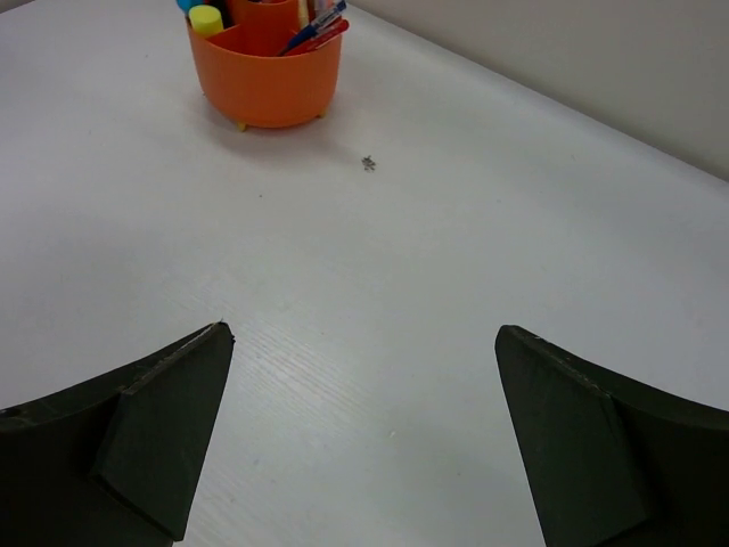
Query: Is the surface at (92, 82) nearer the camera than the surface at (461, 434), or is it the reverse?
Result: surface at (461, 434)
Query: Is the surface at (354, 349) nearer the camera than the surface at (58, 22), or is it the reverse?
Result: surface at (354, 349)
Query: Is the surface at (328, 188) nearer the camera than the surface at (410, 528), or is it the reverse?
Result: surface at (410, 528)
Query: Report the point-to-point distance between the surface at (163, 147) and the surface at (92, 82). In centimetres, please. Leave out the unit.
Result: 13.4
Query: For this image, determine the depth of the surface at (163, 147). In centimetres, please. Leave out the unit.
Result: 44.3
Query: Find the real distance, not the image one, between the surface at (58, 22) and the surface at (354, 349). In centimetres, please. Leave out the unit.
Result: 54.5
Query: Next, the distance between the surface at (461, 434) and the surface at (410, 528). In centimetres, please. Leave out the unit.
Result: 7.3
